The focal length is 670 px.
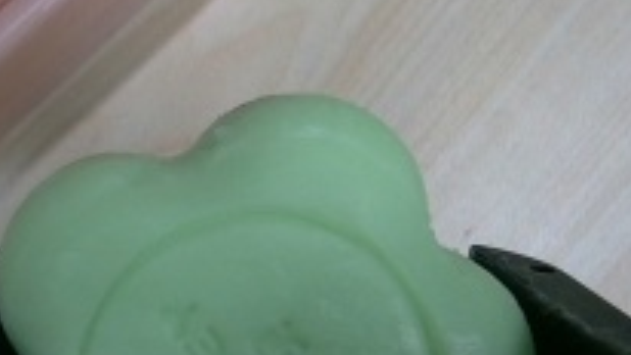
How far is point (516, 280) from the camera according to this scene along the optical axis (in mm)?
92

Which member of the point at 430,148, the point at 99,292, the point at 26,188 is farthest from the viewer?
the point at 430,148

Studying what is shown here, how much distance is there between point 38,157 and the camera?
149 mm

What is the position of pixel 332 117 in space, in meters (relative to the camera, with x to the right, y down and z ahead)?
(0.002, -0.007, 0.078)

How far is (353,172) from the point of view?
0.245 ft

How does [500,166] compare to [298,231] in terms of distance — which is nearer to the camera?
[298,231]

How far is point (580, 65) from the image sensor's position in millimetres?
183

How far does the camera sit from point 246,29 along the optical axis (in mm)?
164

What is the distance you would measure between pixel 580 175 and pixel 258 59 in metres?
0.085

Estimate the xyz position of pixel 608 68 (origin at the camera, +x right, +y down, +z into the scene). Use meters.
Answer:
(0.071, -0.026, 0.184)

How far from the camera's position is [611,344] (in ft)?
0.250

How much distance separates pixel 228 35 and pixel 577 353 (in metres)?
0.111

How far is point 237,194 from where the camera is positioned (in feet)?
0.232

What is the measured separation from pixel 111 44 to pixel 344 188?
103 millimetres

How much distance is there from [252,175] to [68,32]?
0.075 m

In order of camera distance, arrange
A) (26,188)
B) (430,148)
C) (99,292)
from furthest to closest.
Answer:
1. (430,148)
2. (26,188)
3. (99,292)

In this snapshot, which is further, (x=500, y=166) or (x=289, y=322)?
(x=500, y=166)

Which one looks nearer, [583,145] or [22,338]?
[22,338]

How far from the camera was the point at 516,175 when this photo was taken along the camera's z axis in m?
0.176

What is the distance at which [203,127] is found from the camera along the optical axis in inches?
6.27

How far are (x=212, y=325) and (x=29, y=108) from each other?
98 millimetres

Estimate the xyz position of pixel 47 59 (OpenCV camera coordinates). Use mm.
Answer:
(-54, -24, 130)
